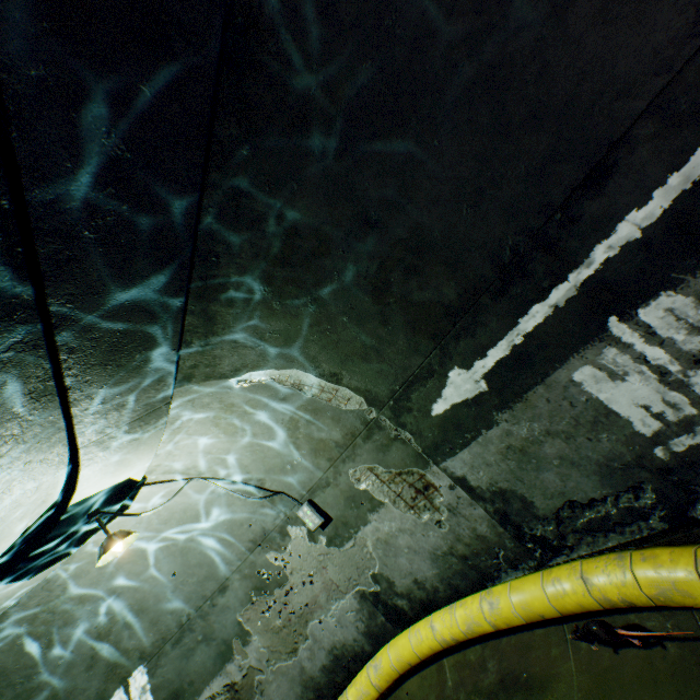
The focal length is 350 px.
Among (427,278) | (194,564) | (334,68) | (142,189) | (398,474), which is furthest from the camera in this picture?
(194,564)

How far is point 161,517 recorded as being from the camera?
5160mm

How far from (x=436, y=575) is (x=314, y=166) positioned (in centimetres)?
529

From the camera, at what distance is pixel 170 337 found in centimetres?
274

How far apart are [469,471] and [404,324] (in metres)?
1.94

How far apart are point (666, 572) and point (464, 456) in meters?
1.80

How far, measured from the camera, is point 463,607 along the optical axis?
4.39 meters

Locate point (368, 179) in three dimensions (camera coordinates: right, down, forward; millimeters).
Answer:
(131, -1230, 2531)

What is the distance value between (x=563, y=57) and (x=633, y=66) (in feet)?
1.28

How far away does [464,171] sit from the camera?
2518 mm

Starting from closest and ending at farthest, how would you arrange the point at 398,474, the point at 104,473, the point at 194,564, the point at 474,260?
1. the point at 474,260
2. the point at 104,473
3. the point at 398,474
4. the point at 194,564

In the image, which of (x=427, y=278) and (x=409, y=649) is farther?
(x=409, y=649)

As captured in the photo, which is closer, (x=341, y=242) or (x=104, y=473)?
(x=341, y=242)

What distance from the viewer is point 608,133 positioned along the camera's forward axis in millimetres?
2219

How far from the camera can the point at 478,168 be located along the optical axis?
250 centimetres

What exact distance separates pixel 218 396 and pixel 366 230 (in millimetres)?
2547

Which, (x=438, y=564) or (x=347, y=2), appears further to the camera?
(x=438, y=564)

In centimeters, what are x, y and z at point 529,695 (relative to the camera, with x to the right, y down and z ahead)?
(184, 352, 357)

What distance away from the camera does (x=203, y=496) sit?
5344mm

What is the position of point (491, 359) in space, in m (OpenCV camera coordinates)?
(1.35, 0.09, 3.33)

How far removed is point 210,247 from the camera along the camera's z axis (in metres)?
2.49

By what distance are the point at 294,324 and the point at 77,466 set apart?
231 cm

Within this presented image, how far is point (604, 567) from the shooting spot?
10.3 feet
